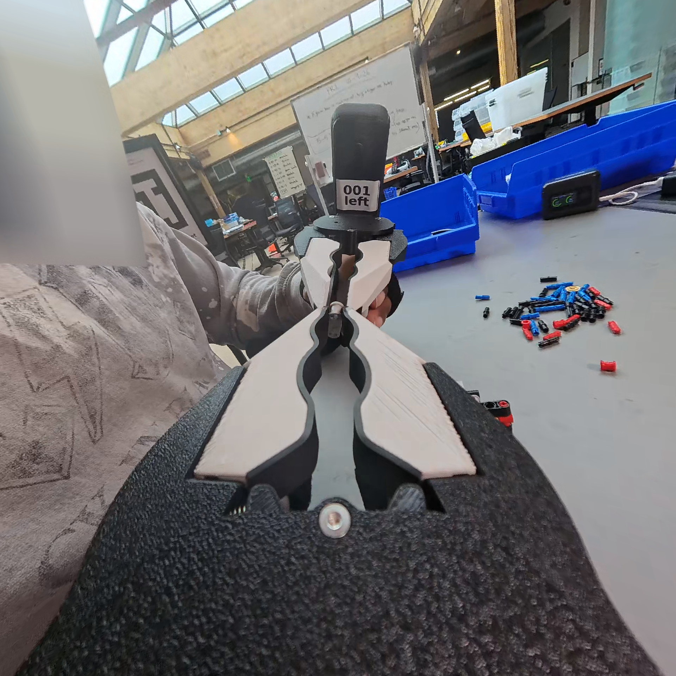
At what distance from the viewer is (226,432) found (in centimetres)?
7.2

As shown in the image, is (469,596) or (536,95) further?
(536,95)

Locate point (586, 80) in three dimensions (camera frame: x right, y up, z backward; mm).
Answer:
(4029, 4178, -4601)

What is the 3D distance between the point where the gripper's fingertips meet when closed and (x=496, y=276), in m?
0.33

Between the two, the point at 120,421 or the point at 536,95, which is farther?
the point at 536,95

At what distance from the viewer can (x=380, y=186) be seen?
0.25 meters

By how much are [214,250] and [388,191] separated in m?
2.30

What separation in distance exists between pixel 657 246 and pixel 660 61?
5958 mm

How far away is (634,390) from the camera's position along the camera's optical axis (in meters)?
0.19

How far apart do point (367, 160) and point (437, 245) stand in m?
0.30

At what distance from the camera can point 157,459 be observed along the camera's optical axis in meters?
0.07

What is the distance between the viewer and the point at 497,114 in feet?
11.74

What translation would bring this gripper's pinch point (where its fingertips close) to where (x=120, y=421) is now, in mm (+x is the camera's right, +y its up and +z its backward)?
(-162, -77, -58)

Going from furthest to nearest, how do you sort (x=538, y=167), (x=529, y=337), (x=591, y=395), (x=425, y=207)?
(x=425, y=207) → (x=538, y=167) → (x=529, y=337) → (x=591, y=395)

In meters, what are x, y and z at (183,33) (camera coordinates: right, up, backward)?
(-2.637, 5.192, -4.832)

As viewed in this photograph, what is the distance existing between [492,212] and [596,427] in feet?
2.07

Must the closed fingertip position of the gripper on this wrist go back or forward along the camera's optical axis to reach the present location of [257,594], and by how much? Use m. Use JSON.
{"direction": "back", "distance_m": 0.110}

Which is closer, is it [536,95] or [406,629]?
[406,629]

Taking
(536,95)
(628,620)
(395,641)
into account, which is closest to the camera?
(395,641)

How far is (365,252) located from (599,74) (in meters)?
6.96

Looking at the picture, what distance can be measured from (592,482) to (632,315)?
0.18 m

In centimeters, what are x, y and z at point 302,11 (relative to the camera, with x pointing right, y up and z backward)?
(-50.0, 461.7, -401.0)

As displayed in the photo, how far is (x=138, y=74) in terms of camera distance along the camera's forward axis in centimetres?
434.3

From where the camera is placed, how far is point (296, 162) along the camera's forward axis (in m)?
2.27

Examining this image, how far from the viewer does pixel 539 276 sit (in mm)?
351

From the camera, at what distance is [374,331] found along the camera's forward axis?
0.11m

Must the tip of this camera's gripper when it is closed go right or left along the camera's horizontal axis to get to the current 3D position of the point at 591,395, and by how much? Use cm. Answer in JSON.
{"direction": "right", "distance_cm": 17.4}
